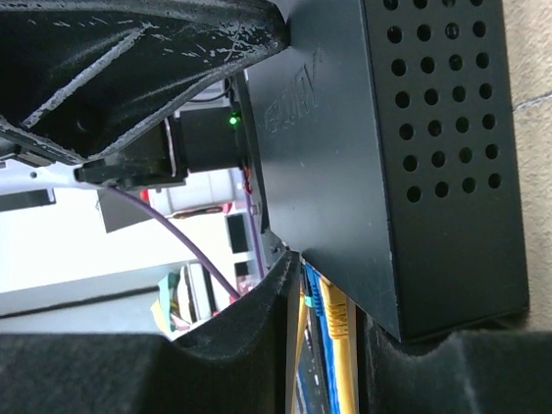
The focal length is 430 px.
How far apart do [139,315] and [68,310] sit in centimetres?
43.1

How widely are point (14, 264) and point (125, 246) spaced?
634mm

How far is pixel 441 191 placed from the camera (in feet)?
0.222

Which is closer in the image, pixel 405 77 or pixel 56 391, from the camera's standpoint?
pixel 56 391

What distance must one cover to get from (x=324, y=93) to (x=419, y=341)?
2.11 inches

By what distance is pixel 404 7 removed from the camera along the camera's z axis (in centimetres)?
6.5

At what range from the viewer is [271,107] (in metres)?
0.151

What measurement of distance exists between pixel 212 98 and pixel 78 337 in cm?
43.3

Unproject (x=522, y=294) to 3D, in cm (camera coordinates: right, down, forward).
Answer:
(4.3, 1.5, 6.9)

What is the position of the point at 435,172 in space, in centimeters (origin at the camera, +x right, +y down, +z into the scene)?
(2.6, -0.6, 6.6)

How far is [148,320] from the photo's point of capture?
2798mm

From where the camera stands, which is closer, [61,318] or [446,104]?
[446,104]

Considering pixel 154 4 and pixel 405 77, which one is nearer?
pixel 405 77

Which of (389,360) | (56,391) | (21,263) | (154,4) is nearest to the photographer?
(56,391)

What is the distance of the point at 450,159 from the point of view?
0.218 feet

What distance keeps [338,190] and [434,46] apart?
0.036 meters

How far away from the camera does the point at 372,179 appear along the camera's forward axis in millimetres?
71

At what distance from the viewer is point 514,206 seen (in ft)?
0.223

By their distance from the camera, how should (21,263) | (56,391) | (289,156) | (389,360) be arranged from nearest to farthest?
(56,391), (389,360), (289,156), (21,263)

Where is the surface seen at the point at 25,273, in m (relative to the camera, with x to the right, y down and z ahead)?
(-1.459, 0.390, 2.666)

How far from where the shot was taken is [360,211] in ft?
0.261

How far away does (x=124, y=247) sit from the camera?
2674 mm
